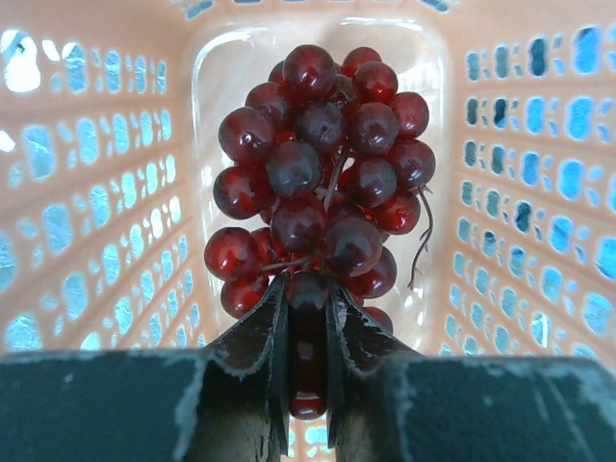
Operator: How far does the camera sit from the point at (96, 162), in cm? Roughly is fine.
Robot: 13 centimeters
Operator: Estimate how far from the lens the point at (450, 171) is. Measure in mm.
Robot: 225 millimeters
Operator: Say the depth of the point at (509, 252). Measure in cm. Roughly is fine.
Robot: 18 centimeters
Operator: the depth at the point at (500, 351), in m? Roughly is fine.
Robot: 0.19 meters
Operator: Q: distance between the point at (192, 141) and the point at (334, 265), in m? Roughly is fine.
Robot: 0.13 meters
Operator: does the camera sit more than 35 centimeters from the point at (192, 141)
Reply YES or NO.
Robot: NO
